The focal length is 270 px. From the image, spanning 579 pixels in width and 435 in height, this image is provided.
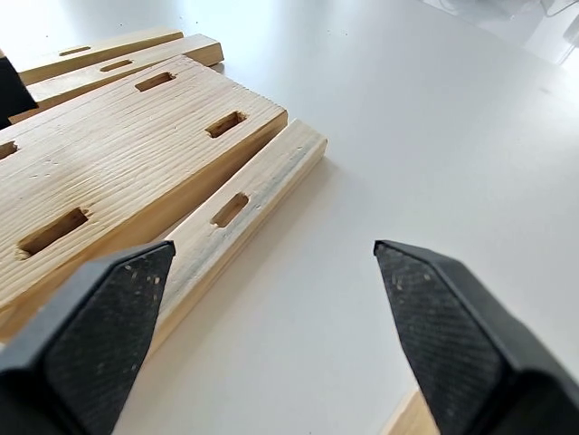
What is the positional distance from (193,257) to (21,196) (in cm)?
8.6

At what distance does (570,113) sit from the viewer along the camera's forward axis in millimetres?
281

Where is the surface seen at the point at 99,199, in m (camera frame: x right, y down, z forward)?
(-0.090, -0.016, 0.135)

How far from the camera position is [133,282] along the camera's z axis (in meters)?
0.074

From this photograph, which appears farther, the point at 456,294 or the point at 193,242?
the point at 193,242

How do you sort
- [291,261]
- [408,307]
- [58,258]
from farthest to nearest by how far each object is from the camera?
[291,261], [58,258], [408,307]

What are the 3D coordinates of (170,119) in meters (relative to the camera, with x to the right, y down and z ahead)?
(-0.075, -0.075, 0.182)

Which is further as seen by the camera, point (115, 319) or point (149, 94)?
point (149, 94)

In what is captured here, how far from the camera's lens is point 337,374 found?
0.435 feet

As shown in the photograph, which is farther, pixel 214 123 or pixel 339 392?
pixel 214 123

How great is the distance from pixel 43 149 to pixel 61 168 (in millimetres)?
21

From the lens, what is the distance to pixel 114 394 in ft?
0.213

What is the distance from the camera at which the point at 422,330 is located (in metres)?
0.071

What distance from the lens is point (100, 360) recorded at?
6.1cm

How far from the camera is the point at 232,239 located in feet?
0.476

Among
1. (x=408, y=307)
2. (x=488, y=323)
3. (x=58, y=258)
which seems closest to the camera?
(x=488, y=323)

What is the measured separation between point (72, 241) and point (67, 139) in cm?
7.4

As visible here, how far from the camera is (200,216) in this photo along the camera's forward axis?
0.489 feet

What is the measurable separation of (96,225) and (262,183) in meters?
0.089

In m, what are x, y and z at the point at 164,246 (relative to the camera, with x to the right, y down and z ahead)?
(-0.040, 0.005, 0.093)

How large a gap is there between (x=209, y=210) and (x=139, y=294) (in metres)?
0.080

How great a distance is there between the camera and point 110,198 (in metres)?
0.136

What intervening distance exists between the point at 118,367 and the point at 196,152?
0.128 meters
